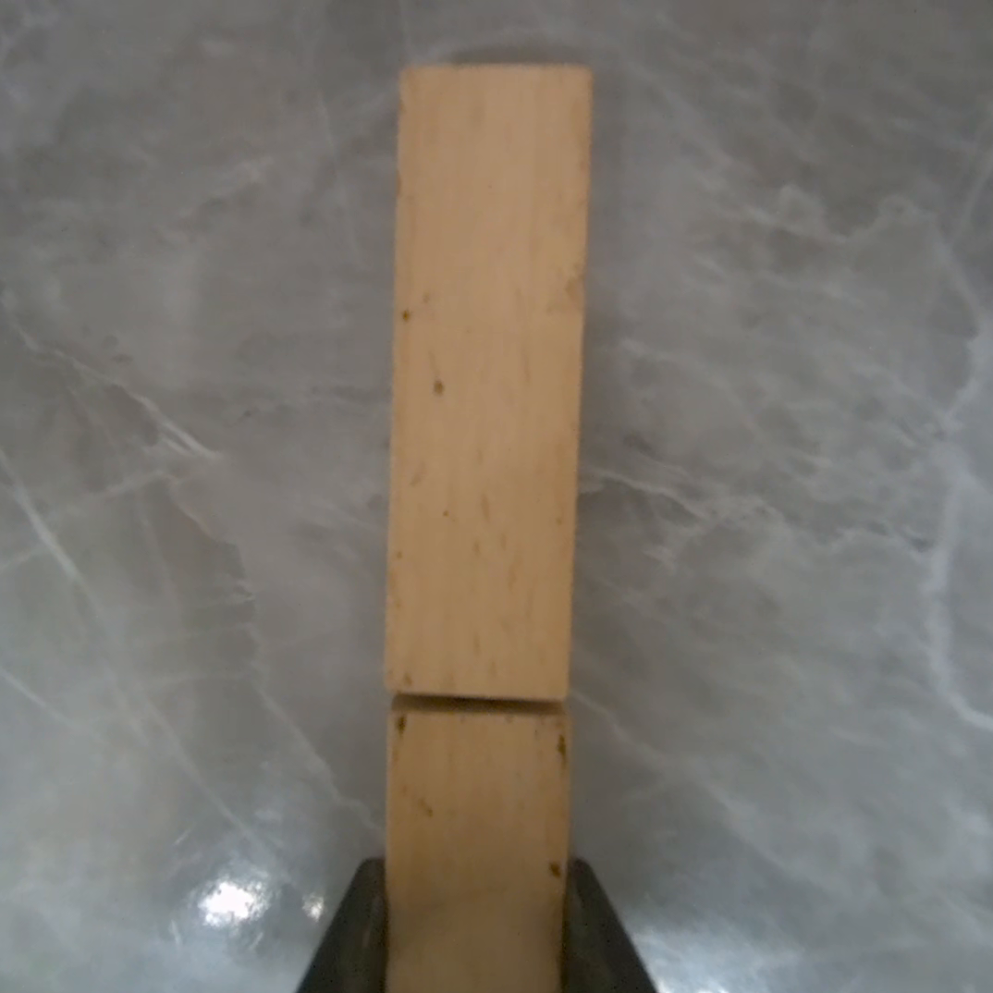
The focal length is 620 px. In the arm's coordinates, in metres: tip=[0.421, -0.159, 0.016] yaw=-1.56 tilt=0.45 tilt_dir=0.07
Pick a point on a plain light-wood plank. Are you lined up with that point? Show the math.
Plain light-wood plank: at (495, 125)
Spot straight below the gripper: (470, 899)
Gap right in the picture ≈ 0.004 m
Gap up in the picture ≈ 0.100 m
Picture right, in the arm's axes = (cos(yaw), sin(yaw)) = (cos(-1.56), sin(-1.56)) = (0.011, -1.000)
Picture up, in the arm's axes = (-sin(yaw), cos(yaw)) = (1.000, 0.011)
Move = gap right × picture right + gap up × picture up = 0.004 × (0.011, -1.000) + 0.100 × (1.000, 0.011) = (0.100, -0.003) m
Goal = tip + move = (0.421, -0.159) + (0.100, -0.003) = (0.521, -0.162) m
Distance to move = √(0.100² + (-0.003)²) = 0.100 m
Lined up (within 0.02 m)? 0.100 ≥ 0.02, so no
